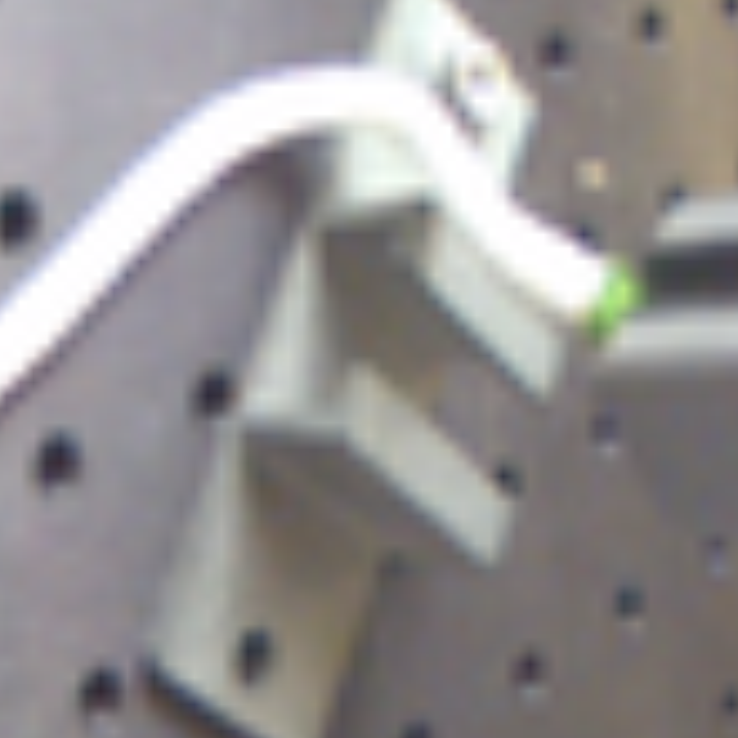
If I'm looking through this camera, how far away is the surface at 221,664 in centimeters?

Along the camera's viewing axis, the surface at 221,664 is 19.1 cm out.

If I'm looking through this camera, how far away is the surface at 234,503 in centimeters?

Along the camera's viewing axis, the surface at 234,503 is 19.2 cm out.

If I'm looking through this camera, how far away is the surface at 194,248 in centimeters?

Along the camera's viewing axis, the surface at 194,248 is 19.2 cm out.

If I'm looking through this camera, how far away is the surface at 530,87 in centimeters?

Along the camera's viewing axis, the surface at 530,87 is 22.9 cm out.

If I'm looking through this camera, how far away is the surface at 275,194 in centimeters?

Along the camera's viewing axis, the surface at 275,194 is 19.9 cm out.

